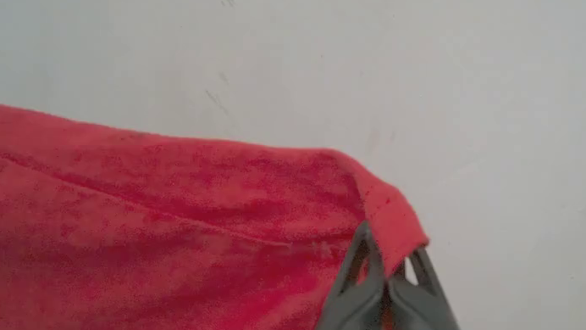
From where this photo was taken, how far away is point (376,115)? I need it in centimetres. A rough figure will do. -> Seen from the camera, point (376,115) lies at a depth of 36 cm.
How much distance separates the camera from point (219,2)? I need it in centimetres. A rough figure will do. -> Point (219,2) sits 40 cm from the camera.
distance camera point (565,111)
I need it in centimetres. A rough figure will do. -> Seen from the camera, point (565,111) lies at a depth of 29 cm.
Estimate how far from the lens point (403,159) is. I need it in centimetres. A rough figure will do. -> The distance between the lens and point (403,159) is 36 cm.
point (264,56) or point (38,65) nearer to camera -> Weighing point (264,56) against point (38,65) for camera distance, the nearer is point (264,56).
